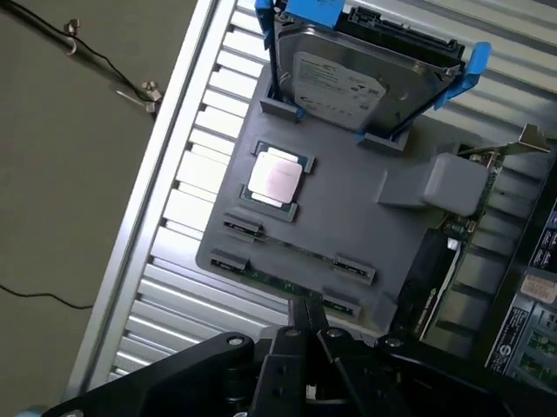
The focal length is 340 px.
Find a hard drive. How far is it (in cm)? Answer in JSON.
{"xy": [368, 74], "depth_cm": 19.6}
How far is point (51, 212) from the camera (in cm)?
127.8
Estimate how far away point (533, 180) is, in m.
0.325
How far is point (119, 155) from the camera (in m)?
1.239
